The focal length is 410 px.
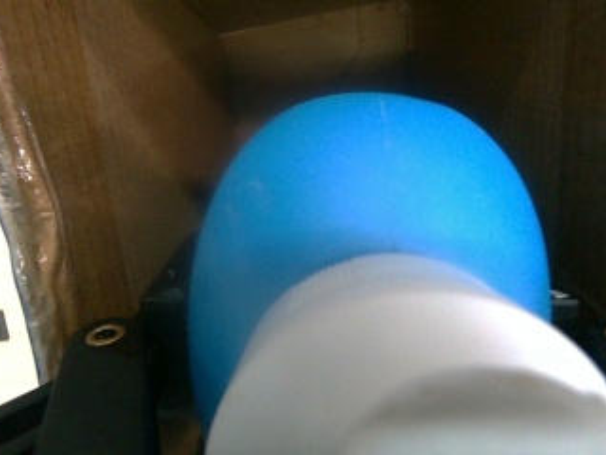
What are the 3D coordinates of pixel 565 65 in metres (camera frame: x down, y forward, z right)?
(-0.032, 0.080, 0.051)

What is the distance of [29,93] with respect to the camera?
0.202ft

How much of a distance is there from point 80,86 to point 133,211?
2.6 cm

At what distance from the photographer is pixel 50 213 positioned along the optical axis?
6.5cm

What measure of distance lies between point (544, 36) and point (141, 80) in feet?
0.305

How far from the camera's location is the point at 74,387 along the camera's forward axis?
0.063 meters

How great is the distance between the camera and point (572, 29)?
3.03 inches

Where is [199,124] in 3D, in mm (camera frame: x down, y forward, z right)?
(-38, 149, -38)

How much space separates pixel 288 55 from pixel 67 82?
0.148 meters

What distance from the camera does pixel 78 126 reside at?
0.243ft

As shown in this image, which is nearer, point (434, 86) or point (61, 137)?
point (61, 137)

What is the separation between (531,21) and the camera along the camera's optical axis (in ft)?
0.302

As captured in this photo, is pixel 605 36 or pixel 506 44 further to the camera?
pixel 506 44

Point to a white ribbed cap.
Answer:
(421, 370)

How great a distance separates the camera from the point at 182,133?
0.131m

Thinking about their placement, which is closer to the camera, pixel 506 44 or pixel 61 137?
pixel 61 137

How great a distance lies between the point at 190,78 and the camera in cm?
14.4

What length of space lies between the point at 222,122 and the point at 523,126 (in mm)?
128
